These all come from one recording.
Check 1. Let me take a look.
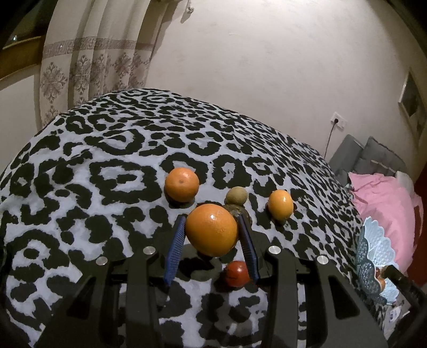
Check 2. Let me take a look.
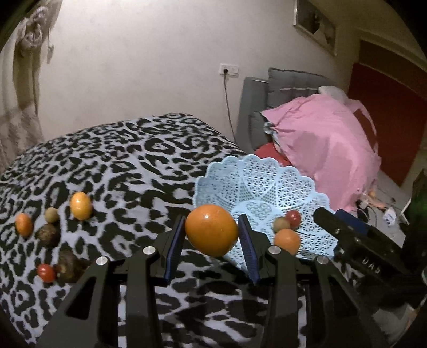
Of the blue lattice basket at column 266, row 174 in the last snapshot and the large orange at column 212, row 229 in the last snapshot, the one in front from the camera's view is the large orange.
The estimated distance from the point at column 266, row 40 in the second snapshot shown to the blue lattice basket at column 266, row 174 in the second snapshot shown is 152.3cm.
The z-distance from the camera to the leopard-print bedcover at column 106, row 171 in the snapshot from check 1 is 17.6cm.
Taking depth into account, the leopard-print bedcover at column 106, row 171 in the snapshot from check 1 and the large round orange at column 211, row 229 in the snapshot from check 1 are 15.5cm apart.
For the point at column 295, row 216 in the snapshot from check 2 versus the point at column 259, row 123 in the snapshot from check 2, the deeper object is the point at column 259, row 123 in the snapshot from check 2.
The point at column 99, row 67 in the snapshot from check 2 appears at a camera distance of 71.6cm.
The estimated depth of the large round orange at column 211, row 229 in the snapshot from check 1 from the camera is 10.4cm.
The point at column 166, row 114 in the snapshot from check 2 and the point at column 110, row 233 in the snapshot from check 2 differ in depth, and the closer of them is the point at column 110, row 233 in the snapshot from check 2.
